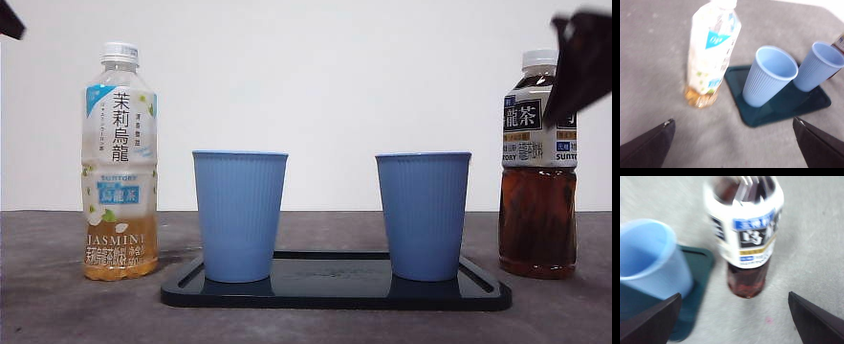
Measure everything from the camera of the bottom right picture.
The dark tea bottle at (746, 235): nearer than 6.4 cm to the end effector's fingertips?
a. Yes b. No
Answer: a.
